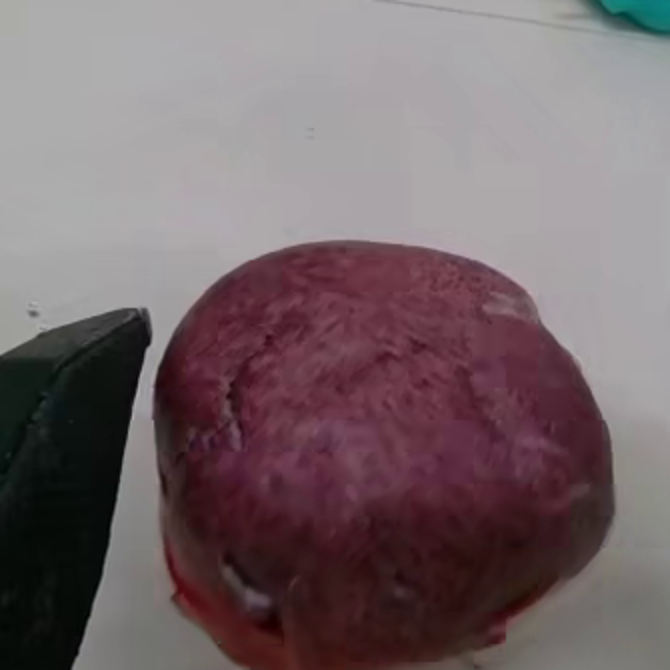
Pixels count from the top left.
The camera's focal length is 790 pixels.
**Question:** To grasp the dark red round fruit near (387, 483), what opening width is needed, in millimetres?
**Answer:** ~49 mm.

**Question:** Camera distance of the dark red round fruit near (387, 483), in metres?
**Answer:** ~0.077 m.

